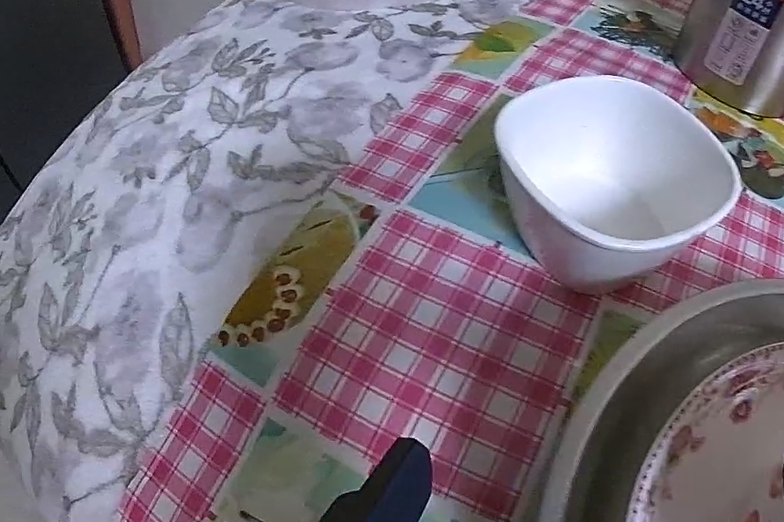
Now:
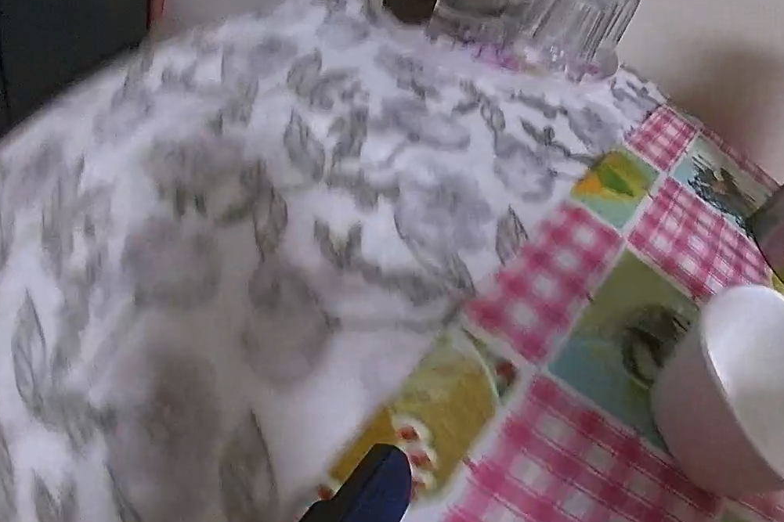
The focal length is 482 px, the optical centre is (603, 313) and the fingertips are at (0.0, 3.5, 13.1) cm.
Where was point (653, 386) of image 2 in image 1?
[510, 200]
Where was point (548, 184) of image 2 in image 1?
[428, 64]
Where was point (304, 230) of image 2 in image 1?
[220, 163]
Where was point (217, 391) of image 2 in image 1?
[160, 289]
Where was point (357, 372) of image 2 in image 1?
[251, 245]
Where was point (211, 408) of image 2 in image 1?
[157, 302]
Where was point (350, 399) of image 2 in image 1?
[245, 265]
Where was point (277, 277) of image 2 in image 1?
[201, 200]
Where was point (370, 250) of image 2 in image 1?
[267, 159]
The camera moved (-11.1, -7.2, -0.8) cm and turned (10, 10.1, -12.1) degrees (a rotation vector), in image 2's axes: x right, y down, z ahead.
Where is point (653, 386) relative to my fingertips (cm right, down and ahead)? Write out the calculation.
Match in image 1: (510, 200)
Lens distortion: small
With the camera's turn undone = (510, 200) rotated by (-10, -10.1, 12.1) degrees = (440, 256)
Shift in x = 440 − 653 = -213 px
Pixels from centre = 440 − 603 = -163 px
Depth = (focal length × move right − pixels from centre × move ahead) / shift = (482 × (-11.1) − (-163) × (-0.8)) / (-213) = (-5350.2 − 130.4) / (-213) = -5480.6 / (-213) = 25.7 cm
Right of the camera = (x − centre x) × depth / focal length = (653 − 603) × 25.7 / 482 = 2.7 cm
Down from the camera = (y − centre y) × depth / focal length = (386 − 313) × 25.7 / 482 = 3.9 cm
Offset = (right, down, depth) − fingertips = (2.7, 3.9, 25.7) − (0.0, 3.5, 13.1) = (2.7, 0.4, 12.6) cm
Between the fingers? no
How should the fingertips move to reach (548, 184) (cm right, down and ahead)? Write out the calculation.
Match in image 1: (428, 64)
Lens distortion: too large to triangulate
Depth by eye ≈ 32.1 cm
Right of the camera ≈ -3.8 cm
Down from the camera ≈ -8.9 cm
Offset = (right, down, depth) − fingertips = (-3.8, -8.9, 32.1) − (0.0, 3.5, 13.1) = (-3.8, -12.4, 19.0) cm
Between the fingers? no
